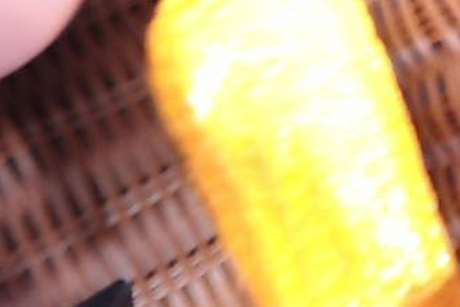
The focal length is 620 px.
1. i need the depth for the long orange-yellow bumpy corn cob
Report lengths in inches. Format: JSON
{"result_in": 4.6}
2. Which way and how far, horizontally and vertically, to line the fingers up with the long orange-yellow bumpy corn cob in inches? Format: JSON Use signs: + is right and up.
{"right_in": 0.0, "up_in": 0.5}
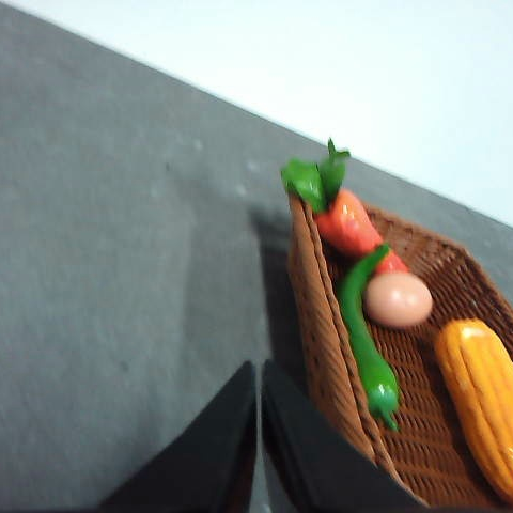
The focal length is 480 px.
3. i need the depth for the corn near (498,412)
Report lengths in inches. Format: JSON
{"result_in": 11.7}
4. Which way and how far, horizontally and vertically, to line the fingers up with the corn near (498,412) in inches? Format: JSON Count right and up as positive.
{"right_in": 5.7, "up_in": -4.8}
